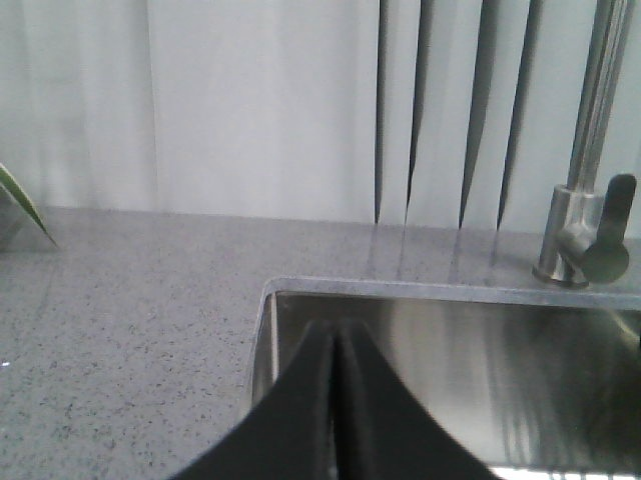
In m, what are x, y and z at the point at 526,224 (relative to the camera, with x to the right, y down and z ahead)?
(0.278, 0.007, 0.632)

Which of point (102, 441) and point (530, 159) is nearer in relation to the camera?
point (102, 441)

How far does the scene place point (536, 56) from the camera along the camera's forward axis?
55.9 centimetres

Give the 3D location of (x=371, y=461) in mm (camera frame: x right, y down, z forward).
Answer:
(8, 30, 61)

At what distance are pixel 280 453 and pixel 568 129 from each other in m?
0.636

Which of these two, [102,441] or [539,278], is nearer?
[102,441]

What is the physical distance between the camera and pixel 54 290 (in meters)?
0.419

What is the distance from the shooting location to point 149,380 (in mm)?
313

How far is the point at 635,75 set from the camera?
1.898 feet

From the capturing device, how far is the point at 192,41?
0.576 m

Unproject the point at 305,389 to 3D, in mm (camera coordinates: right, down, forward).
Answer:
(0, 27, 79)

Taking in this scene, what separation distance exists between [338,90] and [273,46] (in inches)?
3.66

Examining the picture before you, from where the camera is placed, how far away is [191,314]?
39.1cm

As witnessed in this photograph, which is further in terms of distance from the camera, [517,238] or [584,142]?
[517,238]

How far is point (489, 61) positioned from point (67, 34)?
1.594 ft

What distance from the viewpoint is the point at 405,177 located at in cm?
63.9

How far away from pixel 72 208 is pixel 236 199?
203mm

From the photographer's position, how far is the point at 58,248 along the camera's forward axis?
1.652ft

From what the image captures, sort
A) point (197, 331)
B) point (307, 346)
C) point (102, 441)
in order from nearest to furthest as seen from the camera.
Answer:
point (307, 346) → point (102, 441) → point (197, 331)

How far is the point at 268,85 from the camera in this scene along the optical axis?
1.999ft

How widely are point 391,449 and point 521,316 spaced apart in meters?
0.451

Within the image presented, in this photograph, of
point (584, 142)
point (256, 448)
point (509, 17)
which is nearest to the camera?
point (256, 448)

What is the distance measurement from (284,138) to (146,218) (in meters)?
0.196
